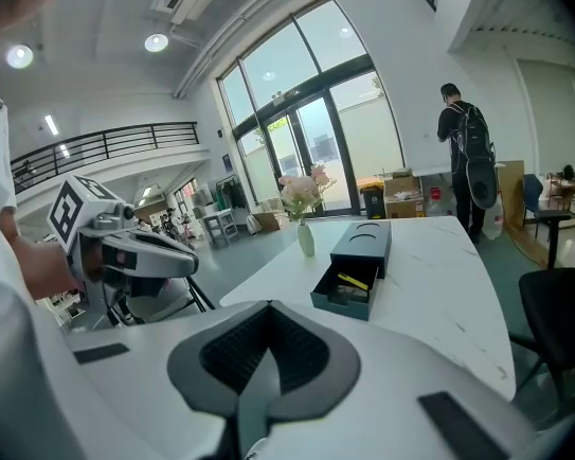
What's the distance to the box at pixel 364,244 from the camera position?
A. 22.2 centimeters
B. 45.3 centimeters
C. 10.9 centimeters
B
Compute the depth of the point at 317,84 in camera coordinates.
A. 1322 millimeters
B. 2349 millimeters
B
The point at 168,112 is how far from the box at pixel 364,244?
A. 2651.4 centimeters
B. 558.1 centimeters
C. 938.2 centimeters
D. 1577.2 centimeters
B
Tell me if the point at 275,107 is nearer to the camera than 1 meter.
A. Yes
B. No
B
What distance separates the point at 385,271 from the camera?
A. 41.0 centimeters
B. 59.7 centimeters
A
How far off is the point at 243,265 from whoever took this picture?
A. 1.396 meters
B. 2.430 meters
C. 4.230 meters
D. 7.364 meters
B
